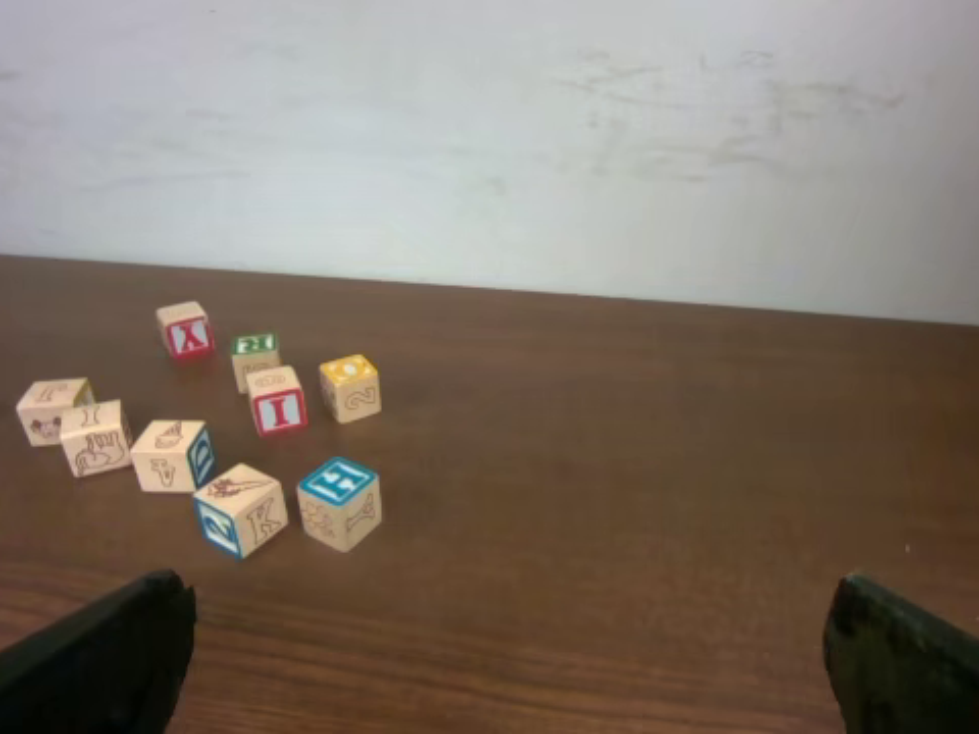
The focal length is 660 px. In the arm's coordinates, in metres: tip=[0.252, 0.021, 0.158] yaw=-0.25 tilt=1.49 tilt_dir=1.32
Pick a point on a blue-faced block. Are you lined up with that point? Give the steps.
Blue-faced block: at (339, 502)
Going straight down, the gripper lands: below the picture
Error right in the picture ≈ -0.079 m
Error up in the picture ≈ 0.182 m
Picture right, in the arm's axes = (cos(yaw), sin(yaw)) = (cos(-0.25), sin(-0.25)) = (0.969, -0.247)
Picture up, in the arm's axes = (-sin(yaw), cos(yaw)) = (0.247, 0.969)
Move = error right * picture right + error up * picture up = -0.079 * (0.969, -0.247) + 0.182 * (0.247, 0.969) = (-0.032, 0.196) m
Goal = tip + move = (0.252, 0.021) + (-0.032, 0.196) = (0.220, 0.217) m
Distance to move = sqrt((-0.032)^2 + 0.196^2) = 0.199 m
Lined up (within 0.02 m)? 0.199 >= 0.02, so no
